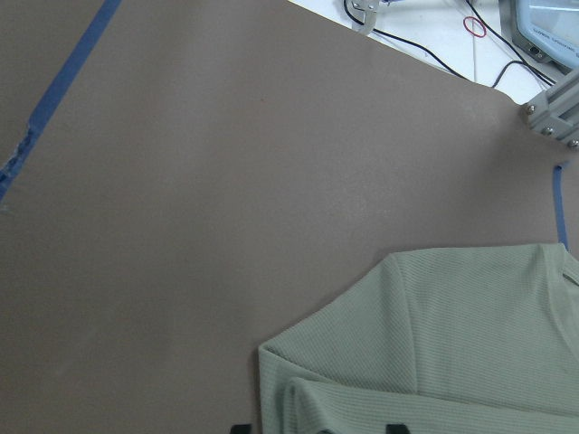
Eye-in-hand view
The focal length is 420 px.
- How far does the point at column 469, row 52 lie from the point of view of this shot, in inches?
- 24.3 in
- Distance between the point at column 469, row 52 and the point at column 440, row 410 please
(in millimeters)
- 542 mm
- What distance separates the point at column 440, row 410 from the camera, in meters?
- 0.253 m
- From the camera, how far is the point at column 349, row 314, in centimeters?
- 25.8 cm
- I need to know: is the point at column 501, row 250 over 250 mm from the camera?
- yes
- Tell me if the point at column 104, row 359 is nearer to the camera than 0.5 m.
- yes
